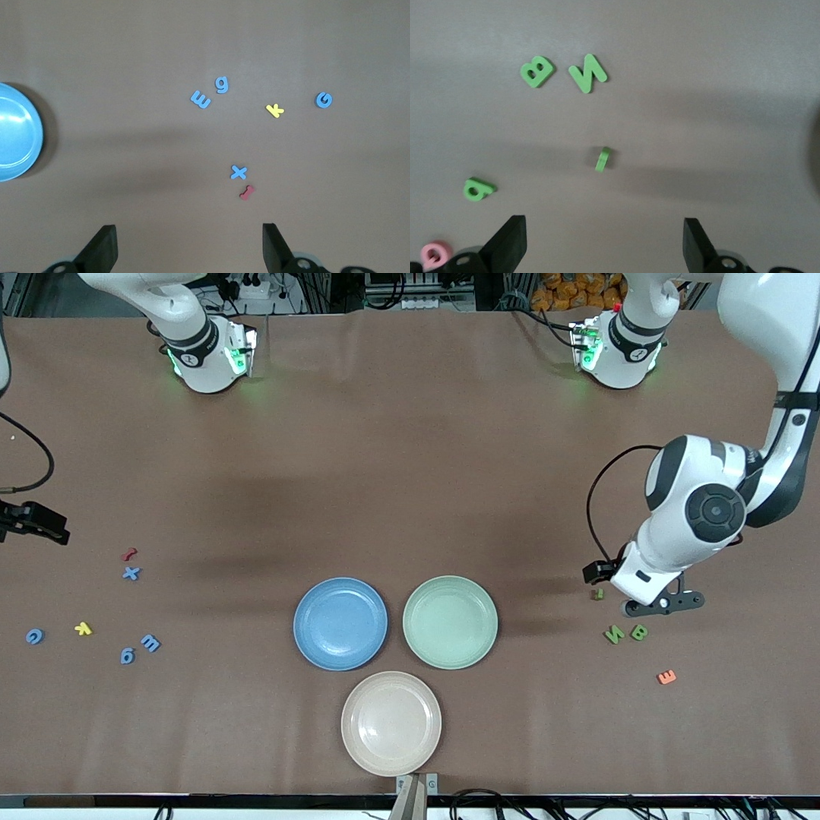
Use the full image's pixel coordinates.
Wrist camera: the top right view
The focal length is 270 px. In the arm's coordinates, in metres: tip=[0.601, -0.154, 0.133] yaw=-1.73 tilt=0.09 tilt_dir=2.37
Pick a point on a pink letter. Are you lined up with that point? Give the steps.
Pink letter: pixel (434, 254)
Going straight down, the gripper lands at: (618, 166)
Gap right in the picture ≈ -0.231 m
Gap up in the picture ≈ -0.113 m
Picture right, in the arm's axes = (cos(yaw), sin(yaw)) = (cos(-1.73), sin(-1.73)) = (-0.159, -0.987)
Picture up, in the arm's axes = (-sin(yaw), cos(yaw)) = (0.987, -0.159)
Move = gap right × picture right + gap up × picture up = -0.231 × (-0.159, -0.987) + (-0.113) × (0.987, -0.159) = (-0.075, 0.246) m
Target = tip + move = (0.601, -0.154) + (-0.075, 0.246) = (0.526, 0.092) m
Length of the move = √((-0.075)² + 0.246²) = 0.257 m
Lined up (within 0.02 m)? 0.257 ≥ 0.02, so no
